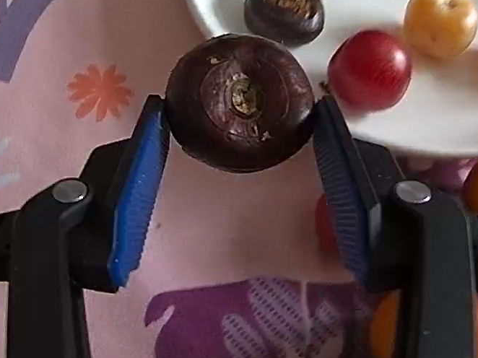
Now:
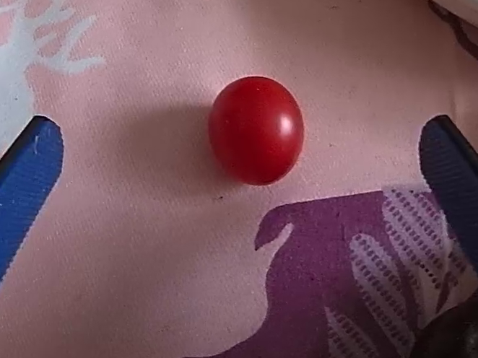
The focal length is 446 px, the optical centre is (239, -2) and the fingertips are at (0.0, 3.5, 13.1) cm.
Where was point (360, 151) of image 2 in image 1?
[228, 249]
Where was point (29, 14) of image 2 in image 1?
out of view
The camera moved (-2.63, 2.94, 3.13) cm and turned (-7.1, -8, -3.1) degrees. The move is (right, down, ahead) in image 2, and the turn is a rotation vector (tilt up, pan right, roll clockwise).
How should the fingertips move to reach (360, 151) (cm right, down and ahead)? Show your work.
Match in image 1: (228, 249)
Lens distortion: too large to triangulate
Estimated depth ≈ 13.6 cm
Right of the camera ≈ 4.0 cm
Down from the camera ≈ 5.0 cm
From the fingertips = (right, down, depth) - fingertips = (4.0, 5.0, 13.6) - (0.0, 3.5, 13.1) = (4.0, 1.5, 0.5) cm
Between the fingers? maybe
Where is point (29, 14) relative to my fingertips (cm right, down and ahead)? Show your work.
Match in image 1: out of view, so can't triangulate
Estimated depth ≈ 16.6 cm
Right of the camera ≈ -8.5 cm
Down from the camera ≈ 0.6 cm
From the fingertips = (right, down, depth) - fingertips = (-8.5, 0.6, 16.6) - (0.0, 3.5, 13.1) = (-8.5, -2.9, 3.5) cm
Between the fingers? no
